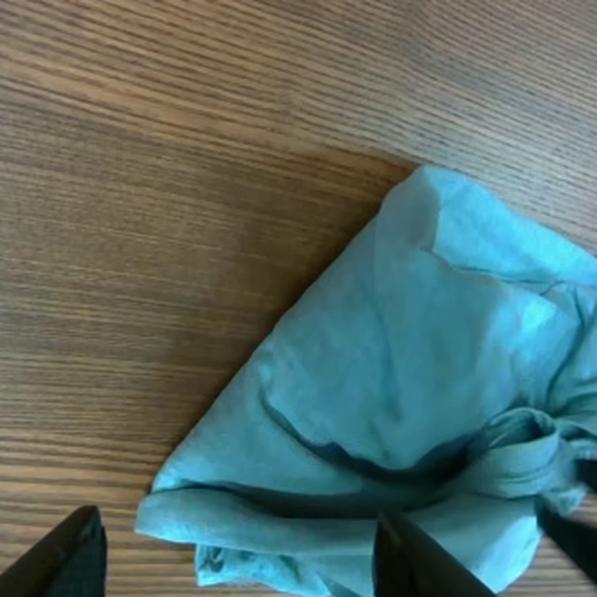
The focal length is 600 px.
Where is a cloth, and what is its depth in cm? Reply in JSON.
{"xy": [469, 361], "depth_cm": 21.7}
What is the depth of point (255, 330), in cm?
24.3
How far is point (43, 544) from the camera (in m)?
0.08
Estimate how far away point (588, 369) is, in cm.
26.0
